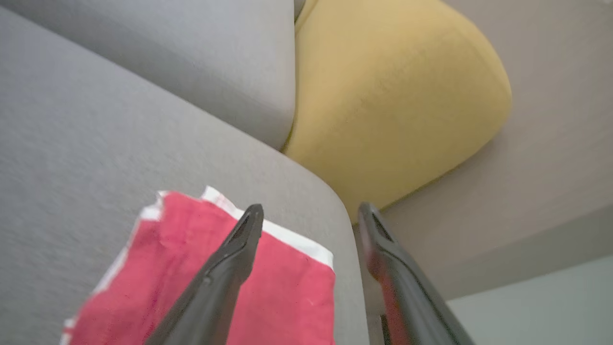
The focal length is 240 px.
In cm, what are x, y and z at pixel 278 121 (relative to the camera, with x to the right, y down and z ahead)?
(-6.6, -16.0, 53.7)

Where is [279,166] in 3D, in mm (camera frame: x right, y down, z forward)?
(-42, -38, 364)

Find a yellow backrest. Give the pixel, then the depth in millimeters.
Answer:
(393, 106), 415 millimeters

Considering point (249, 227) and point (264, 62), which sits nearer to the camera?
point (249, 227)

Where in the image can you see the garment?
(158,258)

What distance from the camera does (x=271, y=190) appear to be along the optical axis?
1.040ft

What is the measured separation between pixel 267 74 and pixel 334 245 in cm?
40.4

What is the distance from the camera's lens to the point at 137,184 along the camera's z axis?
0.673ft

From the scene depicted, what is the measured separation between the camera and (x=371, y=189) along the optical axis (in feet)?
1.96

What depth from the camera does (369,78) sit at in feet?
1.32

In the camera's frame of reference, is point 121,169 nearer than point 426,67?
Yes

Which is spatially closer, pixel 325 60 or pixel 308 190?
pixel 308 190

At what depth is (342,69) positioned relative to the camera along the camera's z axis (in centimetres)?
44.5

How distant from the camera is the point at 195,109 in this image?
1.012ft

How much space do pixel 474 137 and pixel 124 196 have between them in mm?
583

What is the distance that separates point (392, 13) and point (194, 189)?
43.5 cm

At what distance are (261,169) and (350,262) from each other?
0.19m

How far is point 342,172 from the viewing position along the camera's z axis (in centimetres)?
54.7

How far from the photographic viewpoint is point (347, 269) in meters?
0.34
